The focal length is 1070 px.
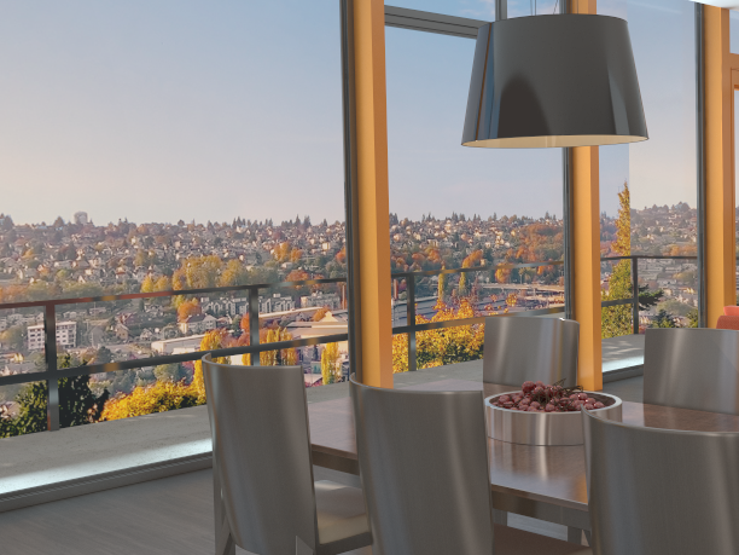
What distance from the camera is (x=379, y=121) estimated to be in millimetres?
6629

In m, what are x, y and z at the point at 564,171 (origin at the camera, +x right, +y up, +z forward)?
(1.50, 0.82, 8.18)

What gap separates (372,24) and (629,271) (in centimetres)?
344

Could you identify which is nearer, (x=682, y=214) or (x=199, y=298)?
(x=199, y=298)

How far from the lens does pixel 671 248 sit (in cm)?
922

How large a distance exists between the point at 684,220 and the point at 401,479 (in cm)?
727

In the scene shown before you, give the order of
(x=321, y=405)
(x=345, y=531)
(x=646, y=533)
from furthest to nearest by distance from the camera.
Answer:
1. (x=321, y=405)
2. (x=345, y=531)
3. (x=646, y=533)

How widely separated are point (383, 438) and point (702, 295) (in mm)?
7489

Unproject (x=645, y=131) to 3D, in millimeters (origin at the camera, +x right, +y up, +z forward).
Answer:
(809, 429, 3104)

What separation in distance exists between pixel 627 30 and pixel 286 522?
5.77 ft

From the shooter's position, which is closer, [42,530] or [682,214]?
[42,530]

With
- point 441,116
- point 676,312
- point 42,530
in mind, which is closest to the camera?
point 42,530

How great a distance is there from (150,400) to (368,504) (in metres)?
3.24

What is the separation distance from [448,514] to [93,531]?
275 cm

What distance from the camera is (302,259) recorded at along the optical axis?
650 cm

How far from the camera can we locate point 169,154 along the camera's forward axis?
5.87m

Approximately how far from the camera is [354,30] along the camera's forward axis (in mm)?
6679

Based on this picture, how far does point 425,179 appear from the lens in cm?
718

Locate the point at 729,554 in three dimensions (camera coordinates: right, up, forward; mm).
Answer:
(693, -532, 2040)

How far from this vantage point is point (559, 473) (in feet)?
9.11

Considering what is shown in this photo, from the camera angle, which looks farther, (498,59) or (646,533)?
(498,59)

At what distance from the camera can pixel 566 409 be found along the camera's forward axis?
3.21 m

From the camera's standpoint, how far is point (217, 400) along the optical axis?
321 cm
